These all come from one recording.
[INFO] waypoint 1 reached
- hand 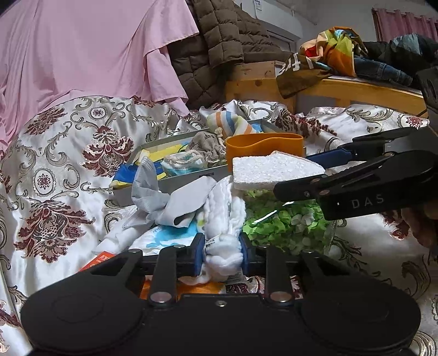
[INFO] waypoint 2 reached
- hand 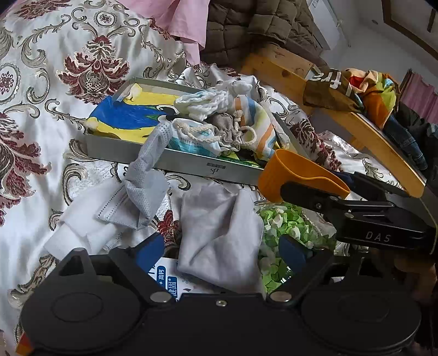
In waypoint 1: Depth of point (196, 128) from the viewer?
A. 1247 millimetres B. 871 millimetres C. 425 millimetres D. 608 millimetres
D
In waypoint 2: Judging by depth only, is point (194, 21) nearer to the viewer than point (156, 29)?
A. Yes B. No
B
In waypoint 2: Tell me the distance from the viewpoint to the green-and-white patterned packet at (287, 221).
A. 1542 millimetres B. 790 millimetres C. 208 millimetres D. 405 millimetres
C
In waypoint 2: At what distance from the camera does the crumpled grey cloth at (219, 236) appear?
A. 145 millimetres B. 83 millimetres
A
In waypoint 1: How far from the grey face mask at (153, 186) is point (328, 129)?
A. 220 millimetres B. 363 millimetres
B
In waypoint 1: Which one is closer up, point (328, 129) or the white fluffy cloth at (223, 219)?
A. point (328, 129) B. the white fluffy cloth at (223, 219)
B
